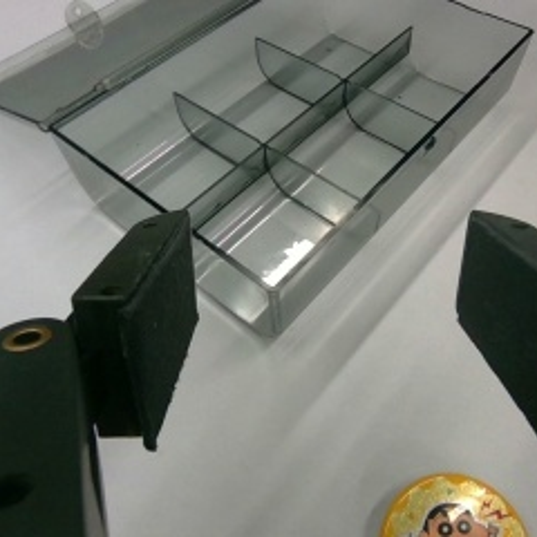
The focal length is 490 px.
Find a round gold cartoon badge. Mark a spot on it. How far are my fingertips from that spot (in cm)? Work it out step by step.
Where the fingertips would meet: at (336, 277), depth ≈ 11.2 cm
Round gold cartoon badge: at (448, 506), depth ≈ 14.4 cm
Ahead = object depth - fingertip depth = 14.4 - 11.2 = 3.2 cm
Right of the fingertips ≈ 3.7 cm
Down from the fingertips ≈ 6.9 cm
Total distance = √(ahead² + right² + down²) = √(3.2² + 3.7² + 6.9²) = 8.5 cm
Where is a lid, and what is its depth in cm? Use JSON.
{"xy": [124, 39], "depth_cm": 30.5}
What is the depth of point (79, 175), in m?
0.210
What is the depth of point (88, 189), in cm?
21.6
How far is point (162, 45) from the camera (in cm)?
21.9
